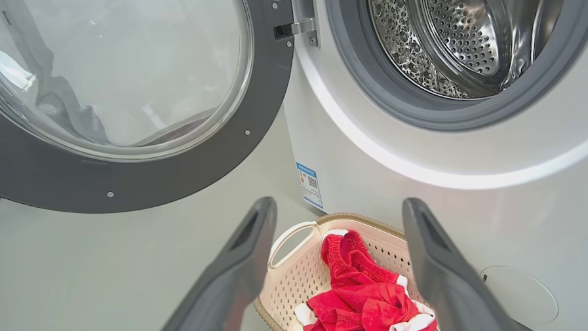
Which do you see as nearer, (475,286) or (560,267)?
(475,286)

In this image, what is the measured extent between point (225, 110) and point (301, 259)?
25.5 centimetres

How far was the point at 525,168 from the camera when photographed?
340mm

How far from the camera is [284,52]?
480mm

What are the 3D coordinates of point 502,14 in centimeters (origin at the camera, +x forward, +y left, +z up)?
(57.8, -39.1, 28.7)

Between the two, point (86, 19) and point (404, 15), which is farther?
point (404, 15)

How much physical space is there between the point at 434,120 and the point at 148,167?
1.231 feet

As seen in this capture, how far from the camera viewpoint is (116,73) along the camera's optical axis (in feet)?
1.235

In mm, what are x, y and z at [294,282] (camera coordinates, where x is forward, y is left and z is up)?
(508, 0, -184)

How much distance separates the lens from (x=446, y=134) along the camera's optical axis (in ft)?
1.328

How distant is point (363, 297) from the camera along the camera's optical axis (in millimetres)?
448

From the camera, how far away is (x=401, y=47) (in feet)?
2.209

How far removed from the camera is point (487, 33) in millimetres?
614

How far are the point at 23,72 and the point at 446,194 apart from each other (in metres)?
0.493

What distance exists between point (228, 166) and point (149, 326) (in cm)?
32.9

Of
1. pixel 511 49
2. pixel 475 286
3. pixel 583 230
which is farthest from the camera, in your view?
pixel 511 49

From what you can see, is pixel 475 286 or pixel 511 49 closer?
pixel 475 286

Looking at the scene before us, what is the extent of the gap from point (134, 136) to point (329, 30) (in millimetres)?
299

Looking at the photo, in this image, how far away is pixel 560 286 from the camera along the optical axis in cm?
35.7

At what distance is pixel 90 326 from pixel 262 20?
599 mm

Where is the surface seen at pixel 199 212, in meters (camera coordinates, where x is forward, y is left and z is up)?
(0.824, 0.232, -0.117)

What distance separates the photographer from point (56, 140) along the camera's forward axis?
1.208ft

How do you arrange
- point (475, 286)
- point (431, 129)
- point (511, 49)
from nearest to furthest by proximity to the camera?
point (475, 286)
point (431, 129)
point (511, 49)
